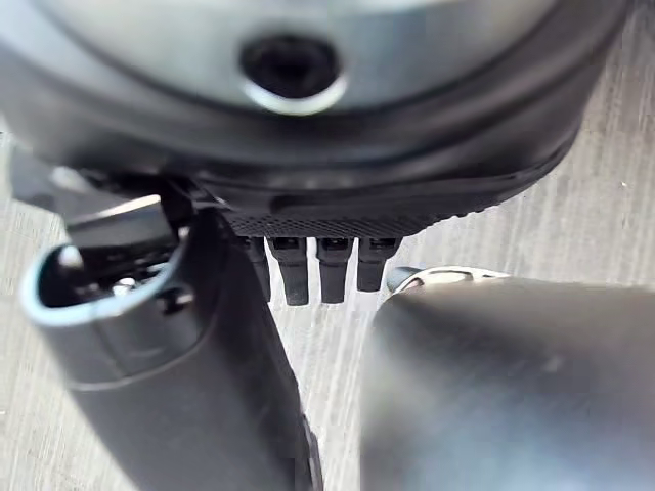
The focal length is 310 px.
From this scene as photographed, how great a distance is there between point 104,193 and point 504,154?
75 millimetres

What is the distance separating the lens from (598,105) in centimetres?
53.1

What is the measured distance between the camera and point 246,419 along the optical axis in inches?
2.52

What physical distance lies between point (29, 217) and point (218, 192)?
82.1 centimetres

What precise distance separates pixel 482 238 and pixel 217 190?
0.606 m

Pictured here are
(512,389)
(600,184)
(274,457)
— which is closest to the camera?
(512,389)

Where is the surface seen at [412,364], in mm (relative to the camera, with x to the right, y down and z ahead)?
(19, 24, 66)

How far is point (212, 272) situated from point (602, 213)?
692 millimetres

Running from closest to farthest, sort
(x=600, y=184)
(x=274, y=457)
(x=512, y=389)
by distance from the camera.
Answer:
(x=512, y=389) → (x=274, y=457) → (x=600, y=184)

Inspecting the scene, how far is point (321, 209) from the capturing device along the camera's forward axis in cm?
7.4

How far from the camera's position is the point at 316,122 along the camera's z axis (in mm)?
51

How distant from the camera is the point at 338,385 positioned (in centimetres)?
56.7

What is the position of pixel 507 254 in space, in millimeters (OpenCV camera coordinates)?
(335, -2, 569)

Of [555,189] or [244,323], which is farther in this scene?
[555,189]

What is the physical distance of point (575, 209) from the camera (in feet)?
1.775

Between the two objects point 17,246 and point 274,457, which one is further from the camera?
point 17,246

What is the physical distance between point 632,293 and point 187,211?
10.3cm

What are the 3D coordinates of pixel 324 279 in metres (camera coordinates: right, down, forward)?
(-0.001, 0.014, 0.172)

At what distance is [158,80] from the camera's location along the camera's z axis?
0.145 ft

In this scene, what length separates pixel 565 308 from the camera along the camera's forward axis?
2.35 inches

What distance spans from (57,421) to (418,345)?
34.20 inches

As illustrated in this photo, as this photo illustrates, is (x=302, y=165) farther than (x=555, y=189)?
No

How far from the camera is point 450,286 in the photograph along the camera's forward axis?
0.100 metres
